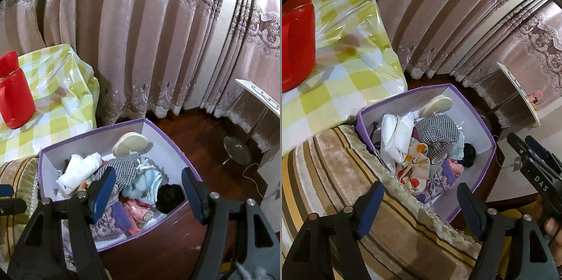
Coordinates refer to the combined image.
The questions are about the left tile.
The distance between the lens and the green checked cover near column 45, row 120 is 0.32 meters.
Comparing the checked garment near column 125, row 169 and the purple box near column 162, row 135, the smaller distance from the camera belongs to the checked garment.
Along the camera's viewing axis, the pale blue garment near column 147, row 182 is 0.28 meters out.
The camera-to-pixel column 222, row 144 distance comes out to 1.25 meters.
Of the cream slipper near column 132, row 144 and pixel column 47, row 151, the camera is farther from the cream slipper near column 132, row 144.
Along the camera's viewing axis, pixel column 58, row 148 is 0.28 meters out.
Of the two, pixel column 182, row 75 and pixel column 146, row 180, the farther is pixel column 182, row 75.
